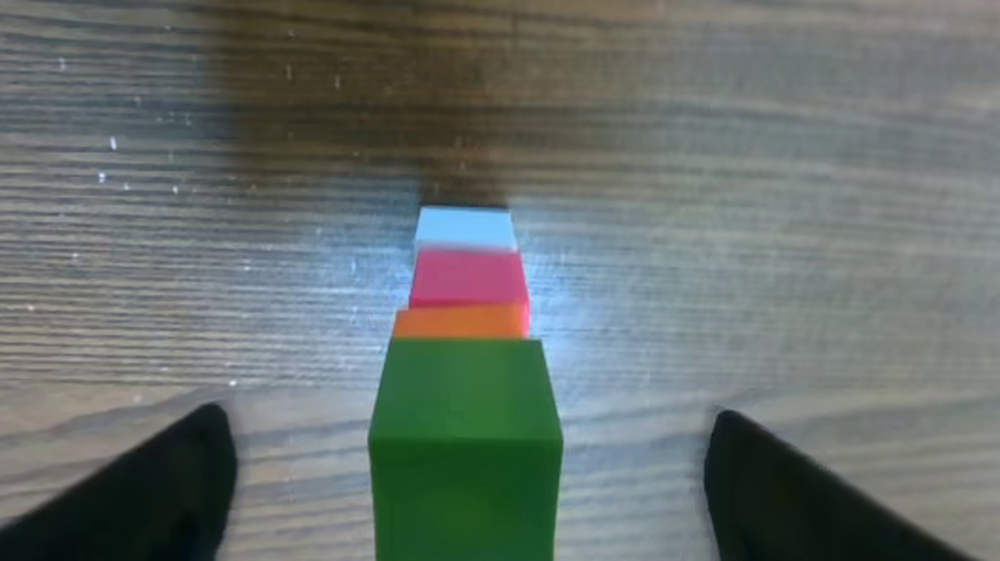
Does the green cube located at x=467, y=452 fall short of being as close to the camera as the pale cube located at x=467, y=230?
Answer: no
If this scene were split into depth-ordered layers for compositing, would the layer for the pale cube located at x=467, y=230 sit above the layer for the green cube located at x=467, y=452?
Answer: no
